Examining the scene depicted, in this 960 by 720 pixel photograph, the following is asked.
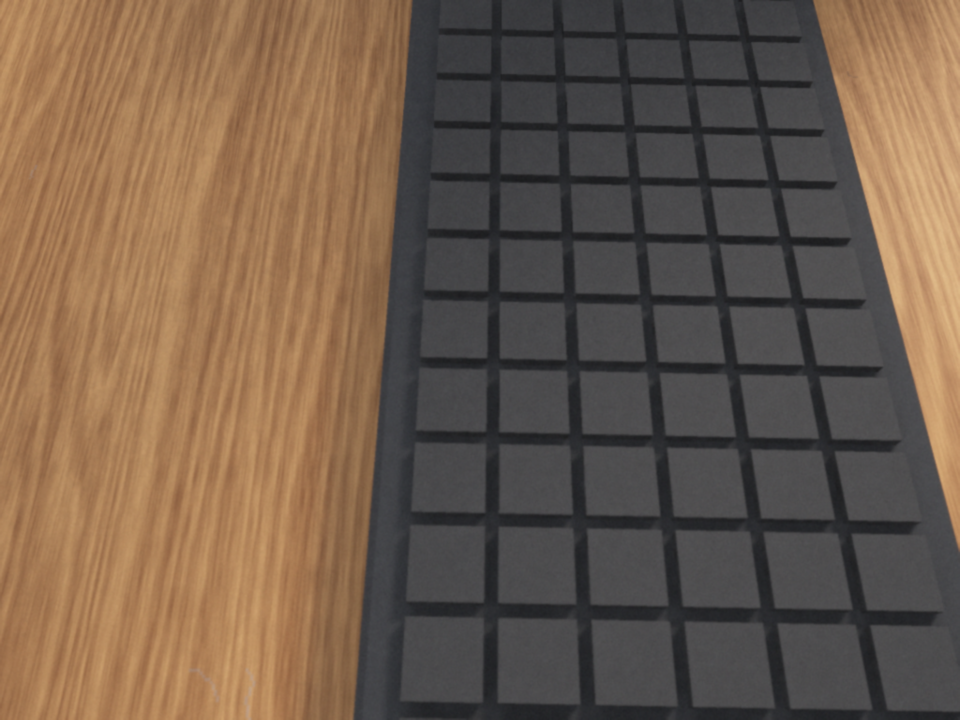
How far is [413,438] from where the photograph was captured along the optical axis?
186 millimetres

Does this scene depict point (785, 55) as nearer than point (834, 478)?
No

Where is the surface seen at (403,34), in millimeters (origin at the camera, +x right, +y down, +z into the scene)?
(-25, -109, 269)

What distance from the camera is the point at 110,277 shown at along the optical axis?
222mm

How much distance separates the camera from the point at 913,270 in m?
0.23

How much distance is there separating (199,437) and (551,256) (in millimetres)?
99

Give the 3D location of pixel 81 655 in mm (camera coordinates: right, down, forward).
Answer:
(-87, 64, 176)

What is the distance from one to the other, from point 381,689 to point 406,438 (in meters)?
0.05

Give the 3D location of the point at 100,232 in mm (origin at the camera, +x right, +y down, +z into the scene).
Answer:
(-108, -36, 229)

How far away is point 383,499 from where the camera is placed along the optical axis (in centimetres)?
17.9

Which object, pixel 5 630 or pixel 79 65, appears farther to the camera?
pixel 79 65

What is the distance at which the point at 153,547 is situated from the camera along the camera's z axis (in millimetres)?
187

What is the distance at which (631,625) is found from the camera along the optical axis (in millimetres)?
164

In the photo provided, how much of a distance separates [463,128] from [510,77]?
23 millimetres

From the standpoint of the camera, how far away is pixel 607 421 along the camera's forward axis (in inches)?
7.30

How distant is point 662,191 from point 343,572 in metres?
0.13

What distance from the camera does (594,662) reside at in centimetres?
16.1

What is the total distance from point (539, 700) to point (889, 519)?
0.281 feet

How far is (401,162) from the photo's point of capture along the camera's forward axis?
226mm

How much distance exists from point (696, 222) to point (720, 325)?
0.03m

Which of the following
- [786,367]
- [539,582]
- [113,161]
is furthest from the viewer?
[113,161]

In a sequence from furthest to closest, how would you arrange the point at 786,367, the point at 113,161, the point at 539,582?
1. the point at 113,161
2. the point at 786,367
3. the point at 539,582
